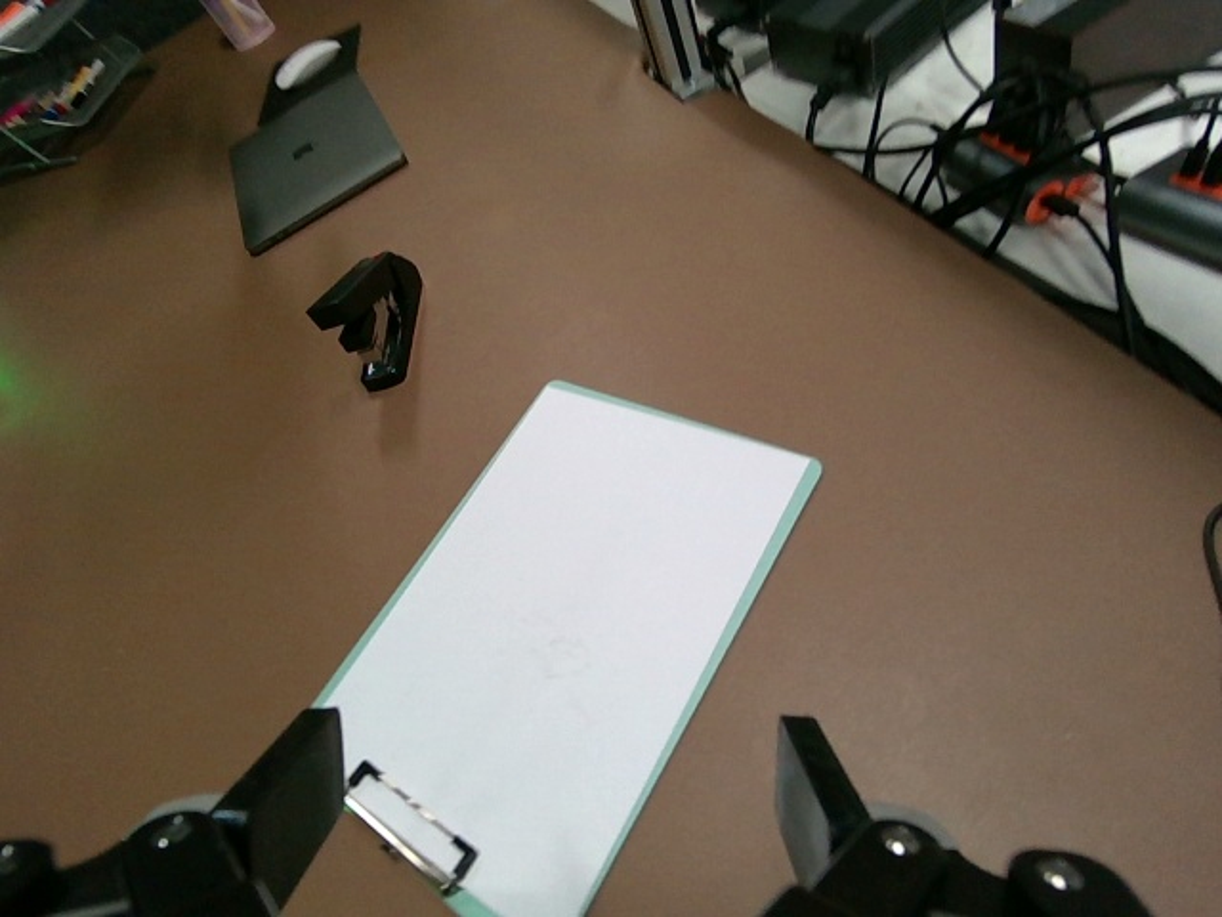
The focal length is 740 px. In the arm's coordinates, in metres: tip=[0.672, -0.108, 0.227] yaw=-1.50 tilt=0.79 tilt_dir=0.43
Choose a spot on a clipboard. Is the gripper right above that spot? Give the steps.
Clipboard: at (520, 692)
Spot straight below the gripper: (757, 855)
Error right in the image ≈ -0.125 m
Error up in the image ≈ 0.091 m
Image right, in the arm's axes = (cos(yaw), sin(yaw)) = (cos(-1.50), sin(-1.50)) = (0.071, -0.997)
Image up, in the arm's axes = (-sin(yaw), cos(yaw)) = (0.997, 0.071)
Move = error right × image right + error up × image up = -0.125 × (0.071, -0.997) + 0.091 × (0.997, 0.071) = (0.082, 0.131) m
New position = tip + move = (0.672, -0.108) + (0.082, 0.131) = (0.754, 0.023) m
Distance to move = √(0.082² + 0.131²) = 0.155 m
Lined up (within 0.02 m)? 0.155 ≥ 0.02, so no
